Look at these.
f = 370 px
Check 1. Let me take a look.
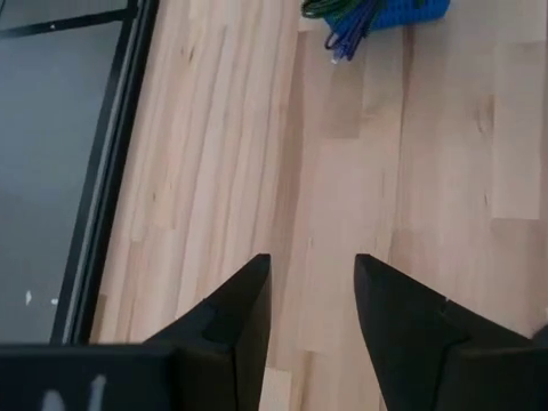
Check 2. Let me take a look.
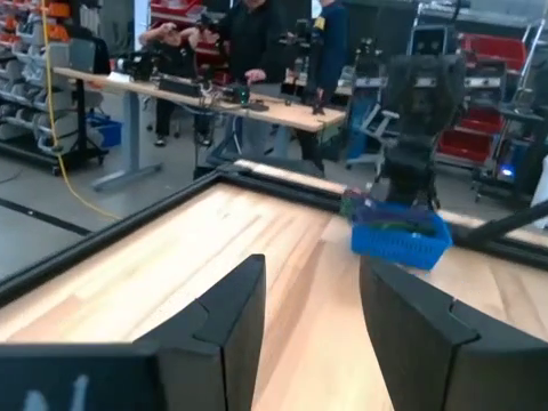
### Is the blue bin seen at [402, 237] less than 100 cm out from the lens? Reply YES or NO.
YES.

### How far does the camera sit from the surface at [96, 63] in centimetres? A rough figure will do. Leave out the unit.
235

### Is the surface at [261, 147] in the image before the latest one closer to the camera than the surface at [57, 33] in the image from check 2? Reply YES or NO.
YES.

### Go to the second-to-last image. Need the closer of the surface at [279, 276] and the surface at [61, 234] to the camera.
surface at [279, 276]

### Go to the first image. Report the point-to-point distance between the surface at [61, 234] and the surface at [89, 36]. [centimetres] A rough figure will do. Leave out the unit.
105

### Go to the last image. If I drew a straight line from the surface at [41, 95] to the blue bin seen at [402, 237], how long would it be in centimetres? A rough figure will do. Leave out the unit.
277

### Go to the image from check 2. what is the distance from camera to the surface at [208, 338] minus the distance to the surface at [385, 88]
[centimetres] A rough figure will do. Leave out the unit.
-42

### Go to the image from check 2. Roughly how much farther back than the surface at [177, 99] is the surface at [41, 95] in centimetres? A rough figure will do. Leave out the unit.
42

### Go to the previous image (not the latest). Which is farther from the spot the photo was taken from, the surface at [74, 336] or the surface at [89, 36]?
surface at [89, 36]

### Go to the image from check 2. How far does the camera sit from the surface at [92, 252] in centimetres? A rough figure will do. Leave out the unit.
47

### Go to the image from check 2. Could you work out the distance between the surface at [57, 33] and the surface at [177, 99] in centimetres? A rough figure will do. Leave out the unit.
102

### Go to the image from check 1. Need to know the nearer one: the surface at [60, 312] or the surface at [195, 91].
surface at [195, 91]

